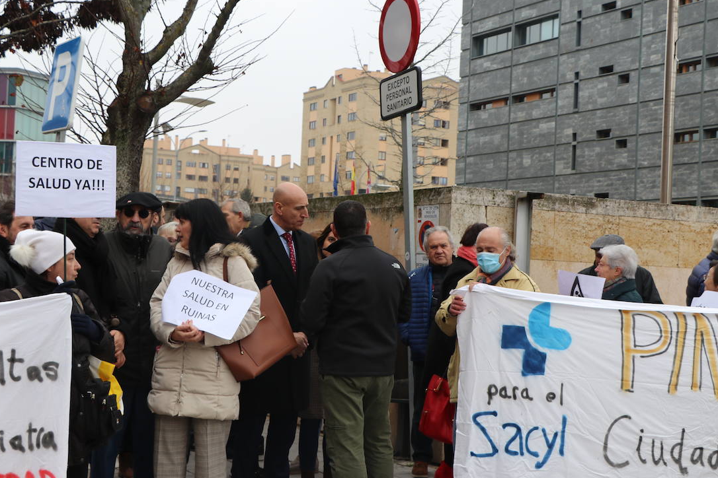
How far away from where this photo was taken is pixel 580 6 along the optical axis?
4582cm

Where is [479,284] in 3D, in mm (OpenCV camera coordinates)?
(740, 278, 5594)

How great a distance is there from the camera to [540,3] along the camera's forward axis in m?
47.8

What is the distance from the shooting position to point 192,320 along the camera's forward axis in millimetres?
4899

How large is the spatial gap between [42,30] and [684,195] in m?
34.8

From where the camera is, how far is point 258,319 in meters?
5.11

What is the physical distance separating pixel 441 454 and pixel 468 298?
2276 mm

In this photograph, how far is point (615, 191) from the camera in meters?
44.5

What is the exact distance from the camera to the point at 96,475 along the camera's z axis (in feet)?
17.3

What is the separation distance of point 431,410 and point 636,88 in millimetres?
40400

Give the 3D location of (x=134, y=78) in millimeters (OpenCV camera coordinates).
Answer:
(-2248, -1605, 9046)

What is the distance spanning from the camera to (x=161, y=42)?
9.30 metres

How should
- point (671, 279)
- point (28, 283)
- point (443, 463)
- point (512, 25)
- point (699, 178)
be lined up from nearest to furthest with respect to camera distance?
point (28, 283) → point (443, 463) → point (671, 279) → point (699, 178) → point (512, 25)

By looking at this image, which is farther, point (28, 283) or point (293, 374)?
point (293, 374)

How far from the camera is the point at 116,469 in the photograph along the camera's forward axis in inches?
287

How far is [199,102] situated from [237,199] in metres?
7.18

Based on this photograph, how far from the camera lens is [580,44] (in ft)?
152

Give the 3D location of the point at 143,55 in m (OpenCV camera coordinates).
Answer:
(-2.18, -1.86, 9.10)

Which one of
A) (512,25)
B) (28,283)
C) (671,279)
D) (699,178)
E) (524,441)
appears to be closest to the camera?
(28,283)

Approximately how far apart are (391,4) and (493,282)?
247 cm

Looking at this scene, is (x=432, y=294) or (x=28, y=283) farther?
(x=432, y=294)

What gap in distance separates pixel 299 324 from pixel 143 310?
38.8 inches

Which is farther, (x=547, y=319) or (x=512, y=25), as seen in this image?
(x=512, y=25)
